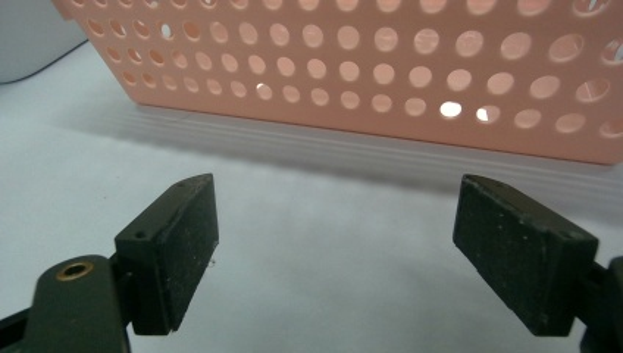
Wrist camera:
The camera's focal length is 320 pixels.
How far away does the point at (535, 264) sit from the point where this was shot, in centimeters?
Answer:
~6.5 cm
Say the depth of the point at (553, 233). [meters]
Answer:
~0.061 m
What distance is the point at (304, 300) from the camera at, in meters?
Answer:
~0.114 m
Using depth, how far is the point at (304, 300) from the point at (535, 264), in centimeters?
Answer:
~7.4 cm
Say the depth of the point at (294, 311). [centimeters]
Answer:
~11.2 cm
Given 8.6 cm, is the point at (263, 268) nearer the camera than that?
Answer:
no
